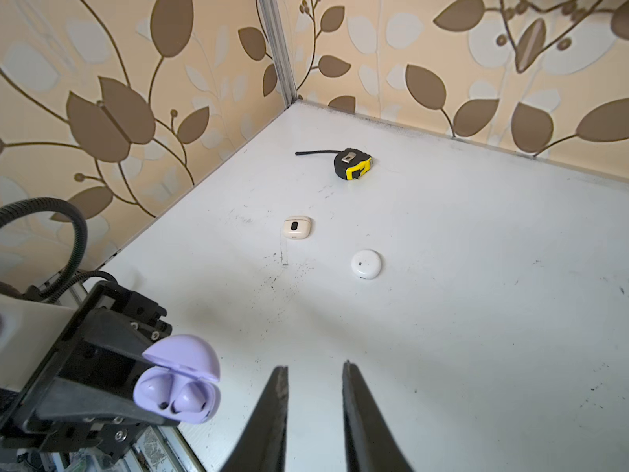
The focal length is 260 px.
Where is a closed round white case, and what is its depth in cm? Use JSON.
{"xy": [366, 264], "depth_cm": 43.6}
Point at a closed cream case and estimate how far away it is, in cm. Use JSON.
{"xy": [296, 225], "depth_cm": 50.8}
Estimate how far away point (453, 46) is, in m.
0.51
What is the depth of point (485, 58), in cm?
49.3
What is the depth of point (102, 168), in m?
0.55
